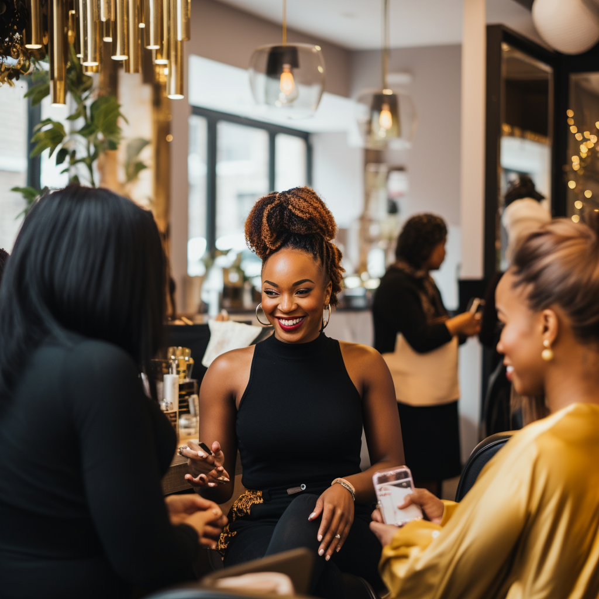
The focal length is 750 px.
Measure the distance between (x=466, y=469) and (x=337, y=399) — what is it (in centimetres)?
34

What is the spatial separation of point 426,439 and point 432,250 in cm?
90

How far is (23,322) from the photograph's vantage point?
1019mm

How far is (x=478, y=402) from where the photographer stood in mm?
4801

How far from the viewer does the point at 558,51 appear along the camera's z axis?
17.1ft

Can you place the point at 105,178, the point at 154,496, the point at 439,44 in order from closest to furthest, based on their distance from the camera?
the point at 154,496 → the point at 105,178 → the point at 439,44

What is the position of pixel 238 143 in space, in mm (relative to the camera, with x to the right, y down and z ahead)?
(-594, -1535, 7320)

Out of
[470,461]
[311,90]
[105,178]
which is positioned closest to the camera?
[470,461]

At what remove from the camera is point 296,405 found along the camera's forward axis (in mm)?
1669

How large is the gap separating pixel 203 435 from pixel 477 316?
2185 mm

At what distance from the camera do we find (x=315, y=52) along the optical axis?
3373 mm

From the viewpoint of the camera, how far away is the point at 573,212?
536cm

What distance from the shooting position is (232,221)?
23.6ft

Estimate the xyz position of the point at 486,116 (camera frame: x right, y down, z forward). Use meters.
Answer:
(1.15, -1.12, 4.57)

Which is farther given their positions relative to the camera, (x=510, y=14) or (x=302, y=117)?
(x=510, y=14)

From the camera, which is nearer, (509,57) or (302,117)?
(302,117)

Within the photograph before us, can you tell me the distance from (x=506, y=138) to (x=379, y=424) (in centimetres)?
349

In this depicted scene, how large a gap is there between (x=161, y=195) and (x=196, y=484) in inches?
126

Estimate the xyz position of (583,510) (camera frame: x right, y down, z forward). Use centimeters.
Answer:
(39, 29, 104)

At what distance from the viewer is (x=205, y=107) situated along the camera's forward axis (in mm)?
6898

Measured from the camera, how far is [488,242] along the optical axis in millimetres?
4559

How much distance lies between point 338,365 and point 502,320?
0.61 meters

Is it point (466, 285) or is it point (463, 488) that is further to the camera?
point (466, 285)
